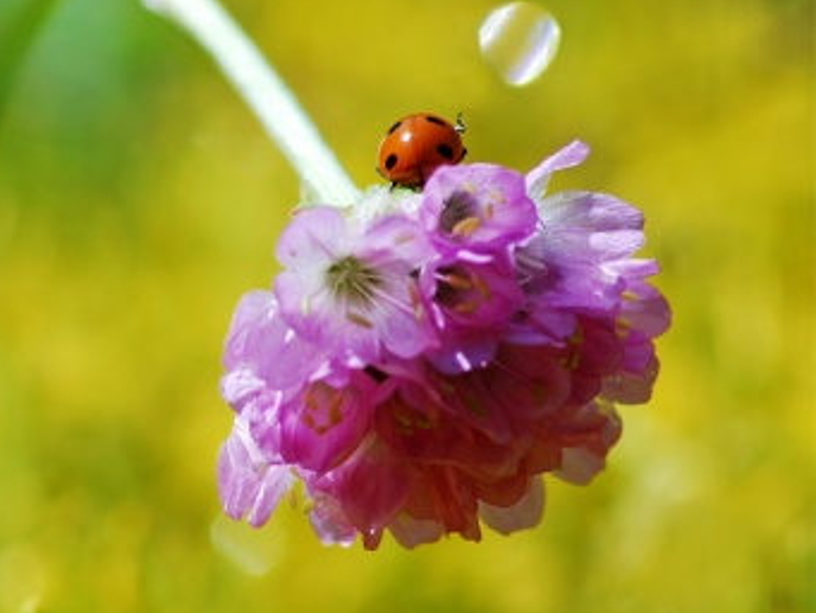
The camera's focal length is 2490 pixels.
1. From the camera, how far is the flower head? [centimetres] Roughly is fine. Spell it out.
Fourteen centimetres
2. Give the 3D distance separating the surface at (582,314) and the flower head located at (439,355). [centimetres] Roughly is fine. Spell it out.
One centimetre
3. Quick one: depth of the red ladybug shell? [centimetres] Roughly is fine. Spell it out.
Fifteen centimetres
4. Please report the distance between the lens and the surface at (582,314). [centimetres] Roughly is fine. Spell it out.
Fourteen centimetres
